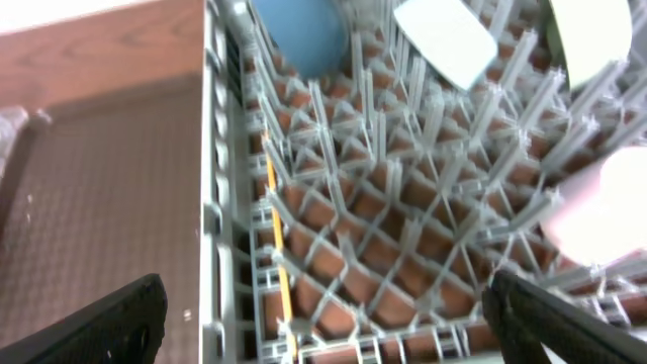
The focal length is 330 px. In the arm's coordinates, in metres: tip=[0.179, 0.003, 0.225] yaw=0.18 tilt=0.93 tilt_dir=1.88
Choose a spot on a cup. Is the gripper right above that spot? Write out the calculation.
Cup: at (607, 206)
Spot straight below the gripper: (363, 336)
Gap right in the picture ≈ 0.185 m
Gap up in the picture ≈ 0.080 m
Picture right, in the arm's axes = (cos(yaw), sin(yaw)) = (cos(0.18), sin(0.18)) = (0.984, 0.179)
Picture up, in the arm's axes = (-sin(yaw), cos(yaw)) = (-0.179, 0.984)
Move = gap right × picture right + gap up × picture up = 0.185 × (0.984, 0.179) + 0.080 × (-0.179, 0.984) = (0.168, 0.112) m
Target = tip + move = (0.179, 0.003) + (0.168, 0.112) = (0.347, 0.115) m
Length of the move = √(0.168² + 0.112²) = 0.202 m
Lined up (within 0.02 m)? 0.202 ≥ 0.02, so no
